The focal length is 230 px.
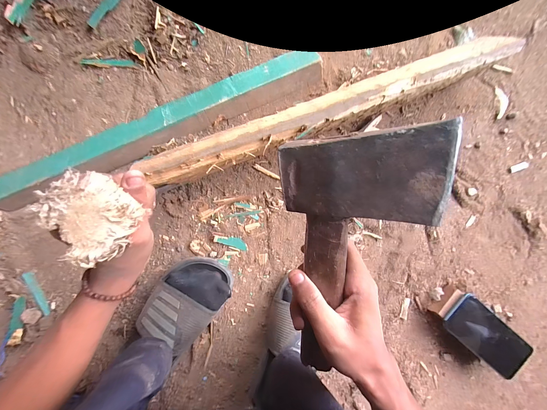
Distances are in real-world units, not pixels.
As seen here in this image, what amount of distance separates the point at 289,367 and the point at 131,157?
0.376 metres

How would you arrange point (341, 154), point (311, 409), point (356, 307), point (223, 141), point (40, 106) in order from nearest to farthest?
1. point (341, 154)
2. point (356, 307)
3. point (311, 409)
4. point (223, 141)
5. point (40, 106)

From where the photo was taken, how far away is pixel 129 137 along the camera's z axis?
1.199 ft

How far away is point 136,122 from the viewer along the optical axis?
37.9cm

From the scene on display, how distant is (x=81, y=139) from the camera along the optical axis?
0.382 m

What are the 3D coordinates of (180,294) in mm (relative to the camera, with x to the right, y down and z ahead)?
(-144, 138, 362)

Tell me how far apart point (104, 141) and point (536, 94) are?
29.14 inches

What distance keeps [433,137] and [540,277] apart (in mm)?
550

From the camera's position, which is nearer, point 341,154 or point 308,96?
point 341,154

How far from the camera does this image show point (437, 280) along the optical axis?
43.9 cm

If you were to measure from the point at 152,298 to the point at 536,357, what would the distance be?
73.8 cm

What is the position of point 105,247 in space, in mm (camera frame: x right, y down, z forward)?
(-128, 33, 178)

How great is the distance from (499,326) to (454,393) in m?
0.172

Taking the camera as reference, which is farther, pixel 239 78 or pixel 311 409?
pixel 239 78

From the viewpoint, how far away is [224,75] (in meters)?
0.385

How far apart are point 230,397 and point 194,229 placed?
0.331 metres

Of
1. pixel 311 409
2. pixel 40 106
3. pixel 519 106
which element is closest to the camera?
pixel 311 409

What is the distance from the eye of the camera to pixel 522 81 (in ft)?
1.352

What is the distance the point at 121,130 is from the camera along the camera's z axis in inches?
14.84

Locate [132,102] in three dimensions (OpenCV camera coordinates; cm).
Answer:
(-22.9, -16.7, 38.2)

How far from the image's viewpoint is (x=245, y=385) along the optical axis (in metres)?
0.448

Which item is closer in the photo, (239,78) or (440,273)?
(239,78)

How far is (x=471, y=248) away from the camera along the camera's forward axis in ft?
1.452
